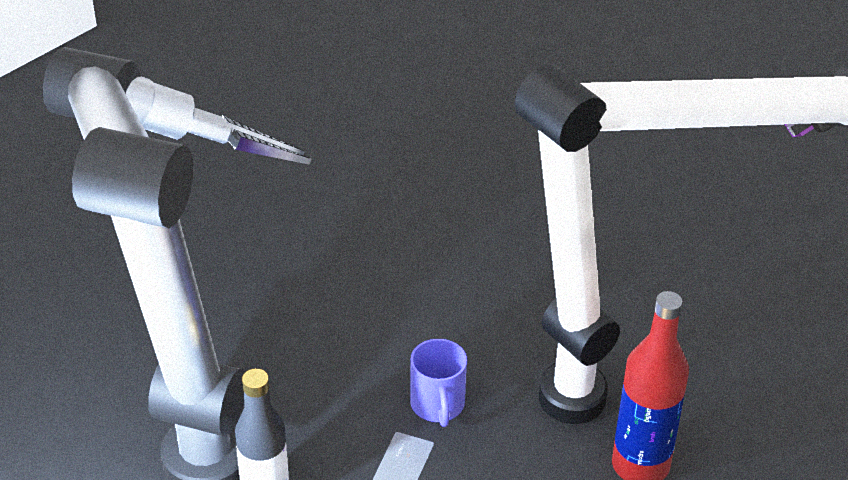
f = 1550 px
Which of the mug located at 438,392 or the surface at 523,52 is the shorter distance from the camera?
the mug located at 438,392

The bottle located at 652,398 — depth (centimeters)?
187 centimeters

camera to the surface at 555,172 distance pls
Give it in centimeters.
173 centimeters

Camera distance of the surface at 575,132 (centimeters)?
167 centimeters

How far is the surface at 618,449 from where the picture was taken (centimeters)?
198 centimeters

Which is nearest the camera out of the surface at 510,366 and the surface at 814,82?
the surface at 814,82

